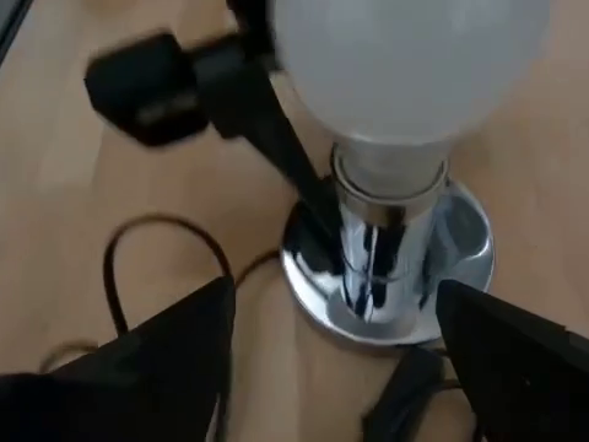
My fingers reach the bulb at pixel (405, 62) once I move 0.4 inches right, 2.3 inches up and 0.3 inches back.
